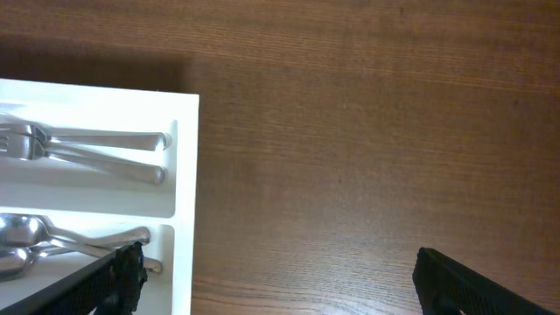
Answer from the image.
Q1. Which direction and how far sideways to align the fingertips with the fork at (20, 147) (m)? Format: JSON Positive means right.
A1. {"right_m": -0.275}

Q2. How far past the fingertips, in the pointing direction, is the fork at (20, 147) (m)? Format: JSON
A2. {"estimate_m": 0.203}

